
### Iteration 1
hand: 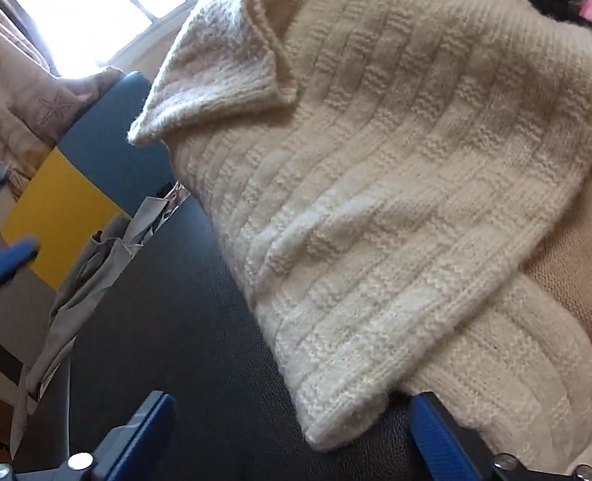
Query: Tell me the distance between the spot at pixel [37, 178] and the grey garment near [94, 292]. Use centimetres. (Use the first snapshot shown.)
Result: 50.9
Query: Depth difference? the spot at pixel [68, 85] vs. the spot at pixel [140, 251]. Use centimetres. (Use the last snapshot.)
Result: 23.5

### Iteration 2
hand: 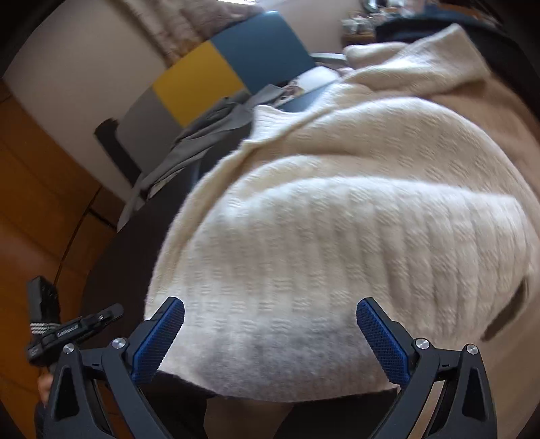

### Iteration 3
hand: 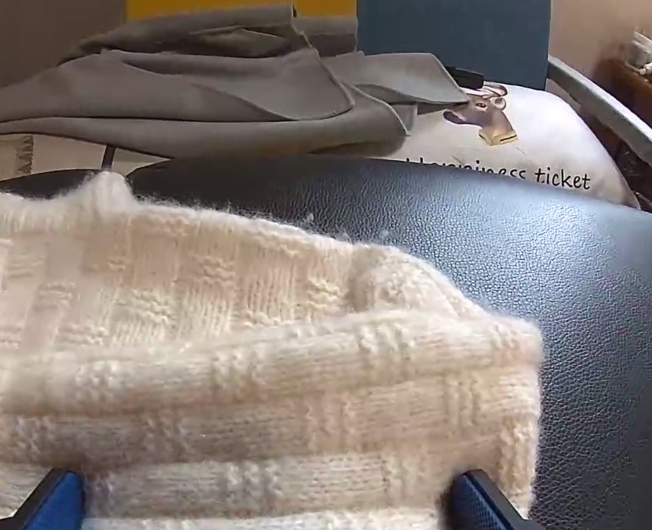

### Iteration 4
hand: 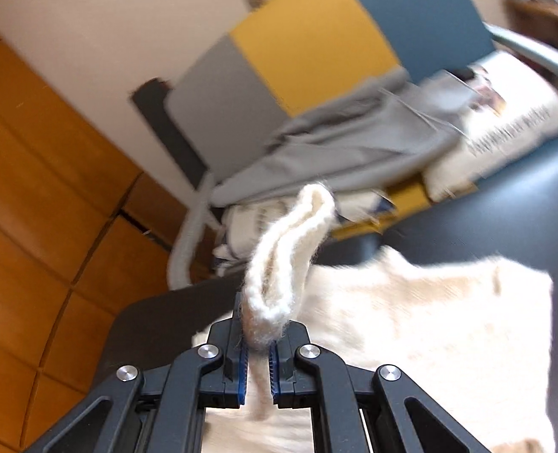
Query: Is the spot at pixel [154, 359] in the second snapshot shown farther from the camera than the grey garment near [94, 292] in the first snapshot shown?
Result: Nope.
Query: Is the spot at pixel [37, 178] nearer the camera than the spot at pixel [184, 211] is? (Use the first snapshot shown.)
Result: Nope.
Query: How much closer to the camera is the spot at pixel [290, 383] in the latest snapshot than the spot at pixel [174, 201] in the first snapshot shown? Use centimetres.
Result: 77.7
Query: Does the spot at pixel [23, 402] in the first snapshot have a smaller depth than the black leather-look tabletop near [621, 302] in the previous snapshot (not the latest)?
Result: Nope.
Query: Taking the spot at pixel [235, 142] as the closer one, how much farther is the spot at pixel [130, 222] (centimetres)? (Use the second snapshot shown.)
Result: 15.1
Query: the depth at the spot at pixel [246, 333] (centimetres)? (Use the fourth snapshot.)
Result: 9.0
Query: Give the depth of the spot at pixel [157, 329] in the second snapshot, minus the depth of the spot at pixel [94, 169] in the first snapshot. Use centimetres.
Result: -83.4
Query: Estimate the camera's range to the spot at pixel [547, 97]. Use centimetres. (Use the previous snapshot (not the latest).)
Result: 63.2
